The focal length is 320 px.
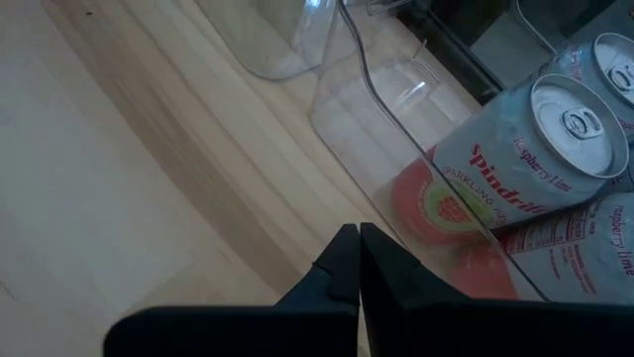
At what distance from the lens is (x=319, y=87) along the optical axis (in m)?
0.274

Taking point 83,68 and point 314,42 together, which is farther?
point 314,42

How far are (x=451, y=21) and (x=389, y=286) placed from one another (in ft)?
1.083

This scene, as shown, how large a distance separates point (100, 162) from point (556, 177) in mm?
259

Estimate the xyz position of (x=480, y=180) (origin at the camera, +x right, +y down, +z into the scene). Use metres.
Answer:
(0.093, 0.001, 0.183)

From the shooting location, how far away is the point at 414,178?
0.763ft

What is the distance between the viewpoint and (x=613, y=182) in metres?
0.162

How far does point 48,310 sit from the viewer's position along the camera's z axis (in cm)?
16.7

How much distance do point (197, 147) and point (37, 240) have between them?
0.338 feet

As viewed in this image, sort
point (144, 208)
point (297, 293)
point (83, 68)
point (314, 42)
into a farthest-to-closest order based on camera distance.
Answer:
point (314, 42) > point (83, 68) > point (144, 208) > point (297, 293)

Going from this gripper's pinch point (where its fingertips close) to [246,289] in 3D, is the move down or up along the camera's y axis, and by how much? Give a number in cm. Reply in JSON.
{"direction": "down", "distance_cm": 4.9}

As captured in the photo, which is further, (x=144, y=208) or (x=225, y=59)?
(x=225, y=59)

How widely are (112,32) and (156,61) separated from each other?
0.040m

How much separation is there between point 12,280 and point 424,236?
25.0cm

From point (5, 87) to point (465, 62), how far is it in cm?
37.3

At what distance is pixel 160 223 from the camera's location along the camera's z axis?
19.9cm

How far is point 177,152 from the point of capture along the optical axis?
0.718 ft

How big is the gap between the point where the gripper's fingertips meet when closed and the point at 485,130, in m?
0.117

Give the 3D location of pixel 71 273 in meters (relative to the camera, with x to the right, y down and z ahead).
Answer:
(-0.136, 0.051, 0.176)

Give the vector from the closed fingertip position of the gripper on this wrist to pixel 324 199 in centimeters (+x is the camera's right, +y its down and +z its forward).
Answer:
(-0.6, -0.4, 12.6)

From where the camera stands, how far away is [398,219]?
246mm

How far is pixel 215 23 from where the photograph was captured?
27.0cm

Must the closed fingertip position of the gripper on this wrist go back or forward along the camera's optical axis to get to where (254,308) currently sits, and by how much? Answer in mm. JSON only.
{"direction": "back", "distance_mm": 74}

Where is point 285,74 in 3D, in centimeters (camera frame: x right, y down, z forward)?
(-2.7, -8.8, 27.0)

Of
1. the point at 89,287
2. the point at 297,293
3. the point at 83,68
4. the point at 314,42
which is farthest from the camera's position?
the point at 314,42

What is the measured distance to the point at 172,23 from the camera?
0.846 ft

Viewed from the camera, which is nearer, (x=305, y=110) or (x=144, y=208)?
(x=144, y=208)
